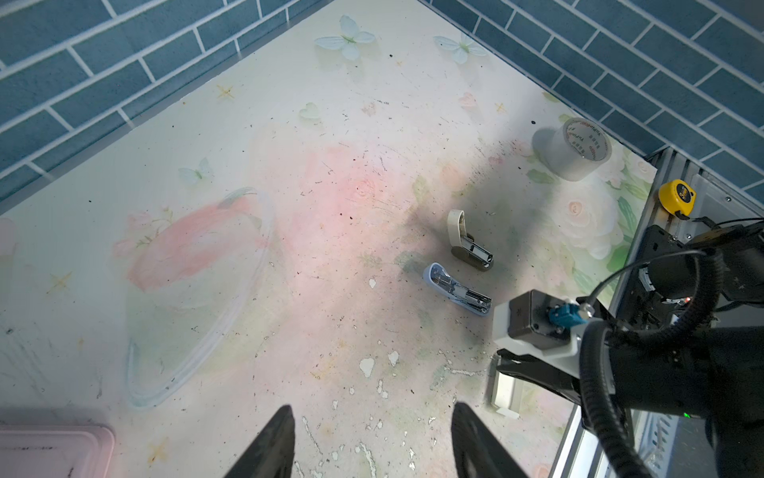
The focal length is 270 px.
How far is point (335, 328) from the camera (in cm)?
34.2
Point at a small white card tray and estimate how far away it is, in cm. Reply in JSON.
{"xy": [504, 388], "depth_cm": 34.3}
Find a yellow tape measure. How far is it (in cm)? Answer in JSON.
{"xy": [677, 197], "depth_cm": 47.4}
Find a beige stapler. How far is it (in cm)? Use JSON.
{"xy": [468, 242], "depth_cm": 38.6}
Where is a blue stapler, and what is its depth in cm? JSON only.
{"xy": [457, 290], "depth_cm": 37.8}
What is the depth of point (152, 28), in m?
0.370
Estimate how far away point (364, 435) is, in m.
0.310
